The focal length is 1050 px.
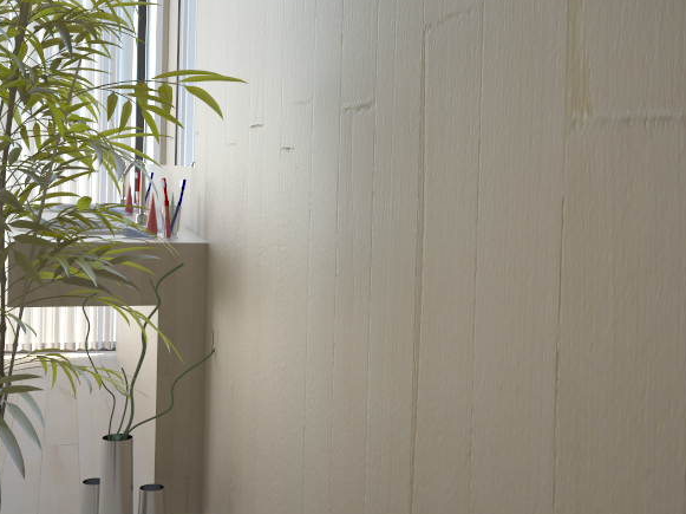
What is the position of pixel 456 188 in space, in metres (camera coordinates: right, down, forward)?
(0.12, -0.07, 1.07)

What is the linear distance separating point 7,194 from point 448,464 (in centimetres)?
77

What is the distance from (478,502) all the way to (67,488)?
2.48 m

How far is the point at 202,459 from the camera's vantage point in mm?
3026

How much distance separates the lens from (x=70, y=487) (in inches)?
129

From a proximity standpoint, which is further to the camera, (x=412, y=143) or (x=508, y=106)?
(x=412, y=143)

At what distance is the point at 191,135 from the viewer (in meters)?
3.43

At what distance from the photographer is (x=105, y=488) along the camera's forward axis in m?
2.73

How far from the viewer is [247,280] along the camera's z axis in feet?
7.62

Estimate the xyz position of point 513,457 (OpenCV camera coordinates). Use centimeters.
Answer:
(15, 18, 94)

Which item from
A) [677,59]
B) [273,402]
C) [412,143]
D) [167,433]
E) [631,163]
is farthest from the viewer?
[167,433]

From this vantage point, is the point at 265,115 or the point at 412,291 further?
the point at 265,115

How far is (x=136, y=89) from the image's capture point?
1.71 metres

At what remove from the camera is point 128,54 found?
17.3 ft

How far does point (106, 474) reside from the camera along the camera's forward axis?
2724mm

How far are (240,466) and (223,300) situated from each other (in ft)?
1.50

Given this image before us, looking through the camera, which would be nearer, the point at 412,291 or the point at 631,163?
the point at 631,163

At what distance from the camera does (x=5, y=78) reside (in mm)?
1730

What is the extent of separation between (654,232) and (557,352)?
0.18m

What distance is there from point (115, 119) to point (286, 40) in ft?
11.5

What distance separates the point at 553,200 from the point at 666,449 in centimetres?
24

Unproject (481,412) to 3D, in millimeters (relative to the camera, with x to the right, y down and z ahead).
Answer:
(133, 149, 1012)

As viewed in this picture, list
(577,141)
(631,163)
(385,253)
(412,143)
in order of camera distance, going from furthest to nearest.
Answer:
(385,253)
(412,143)
(577,141)
(631,163)
